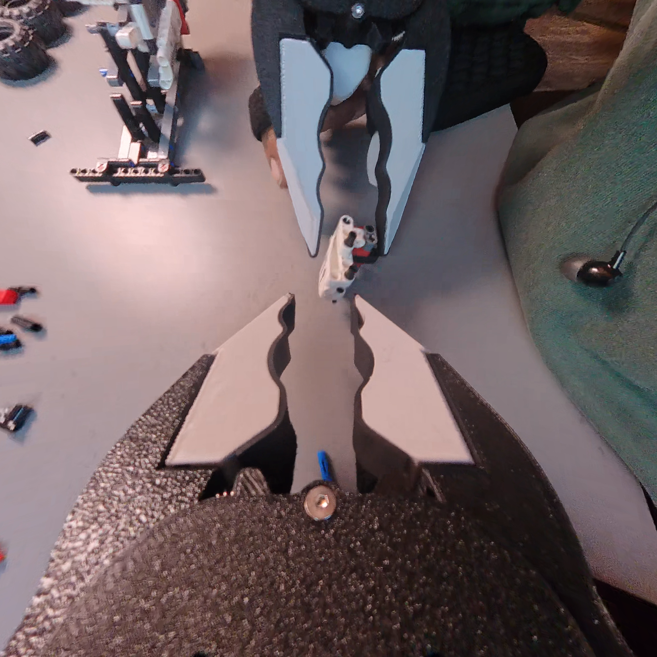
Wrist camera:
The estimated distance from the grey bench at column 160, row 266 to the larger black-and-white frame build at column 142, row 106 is twelve centimetres.
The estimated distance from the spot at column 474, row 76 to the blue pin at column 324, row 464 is thirty-four centimetres.
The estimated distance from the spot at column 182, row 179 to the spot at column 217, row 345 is fourteen centimetres.
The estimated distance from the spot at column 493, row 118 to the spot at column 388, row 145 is eighteen centimetres.
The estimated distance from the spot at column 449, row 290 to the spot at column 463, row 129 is seventeen centimetres.
